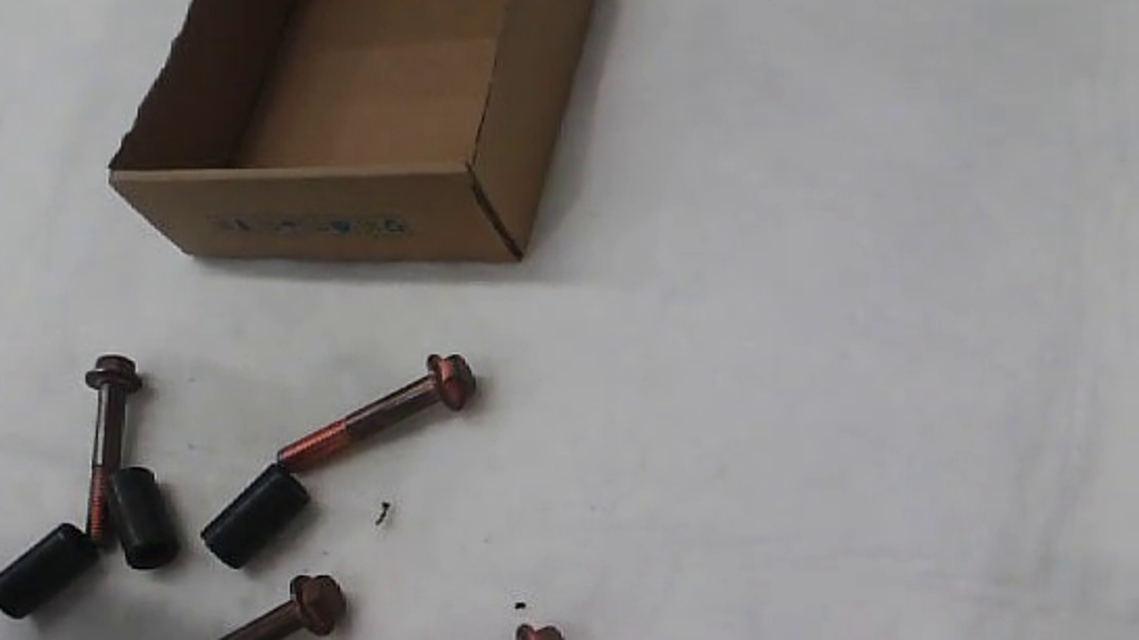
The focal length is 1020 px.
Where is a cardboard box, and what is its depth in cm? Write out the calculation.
Location: (334, 115)
Edge pixels: (138, 115), (562, 115)
Size in pixels = 562 − 138 = 424 px
Real size ≈ 16.3 cm
Depth = focal length × real size / size in pixels = 1020 × 16.3 / 424 = 39.2 cm
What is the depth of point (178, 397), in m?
0.384
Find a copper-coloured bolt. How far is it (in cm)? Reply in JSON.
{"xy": [117, 378], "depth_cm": 38.6}
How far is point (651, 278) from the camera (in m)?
0.332
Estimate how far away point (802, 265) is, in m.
0.315
